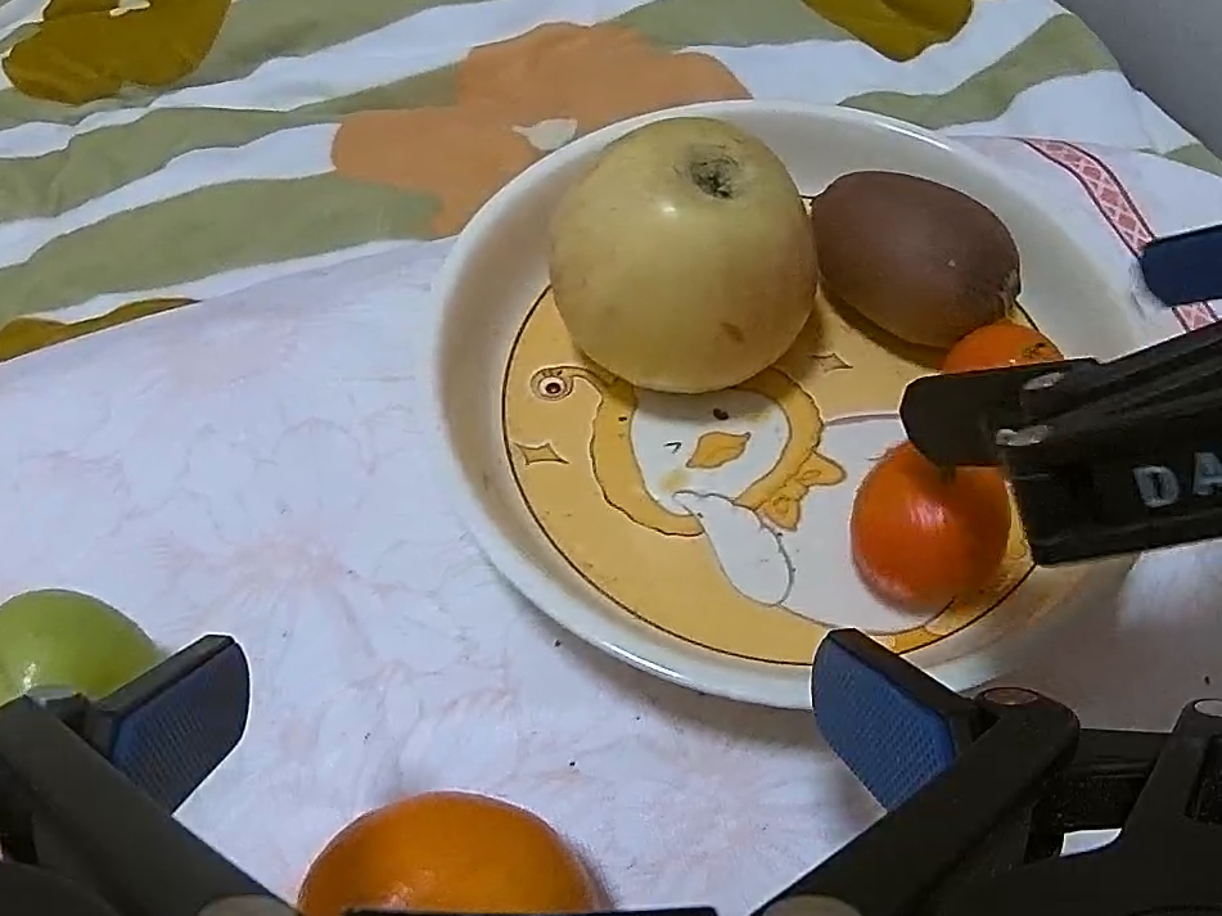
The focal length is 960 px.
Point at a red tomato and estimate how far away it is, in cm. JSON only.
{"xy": [927, 531], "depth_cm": 20.1}
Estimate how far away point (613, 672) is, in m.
0.22
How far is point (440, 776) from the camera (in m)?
0.21
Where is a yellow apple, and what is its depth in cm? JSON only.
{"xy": [684, 257], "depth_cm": 22.4}
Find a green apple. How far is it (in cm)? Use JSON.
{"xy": [70, 640], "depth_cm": 19.2}
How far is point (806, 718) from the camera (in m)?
0.21
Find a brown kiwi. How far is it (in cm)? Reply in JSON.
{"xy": [919, 257], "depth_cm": 24.5}
